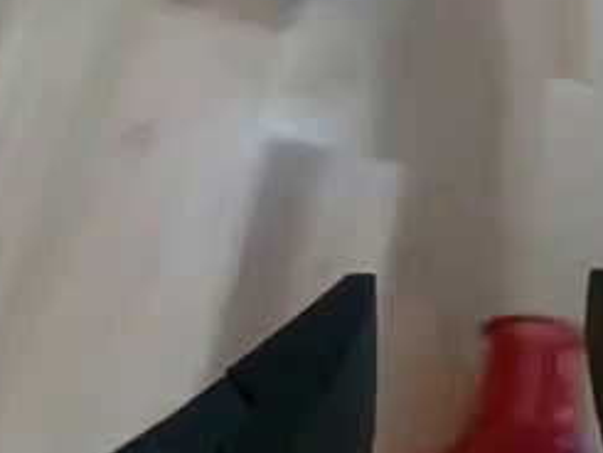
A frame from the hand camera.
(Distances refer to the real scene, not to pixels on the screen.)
**Please give distance of point (276, 225) from point (279, 148). Use a full sentence.**
A string stretched from point (276, 225) to point (279, 148) would measure 2.6 cm.

**Determine whether point (535, 272) is located at a distance greater than 10 cm from the camera.**
yes

**Can you tell how far point (279, 148) is from the camera? Use a full sentence.**
The depth of point (279, 148) is 25.5 cm.

**Point (254, 368) — depth? Use a full sentence.**
The depth at point (254, 368) is 7.8 cm.

